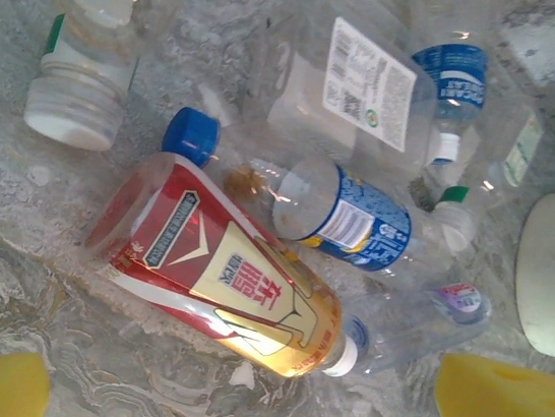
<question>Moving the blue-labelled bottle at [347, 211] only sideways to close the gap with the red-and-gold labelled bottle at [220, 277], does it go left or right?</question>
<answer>Left</answer>
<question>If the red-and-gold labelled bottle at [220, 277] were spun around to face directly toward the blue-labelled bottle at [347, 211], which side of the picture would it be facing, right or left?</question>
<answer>Right</answer>
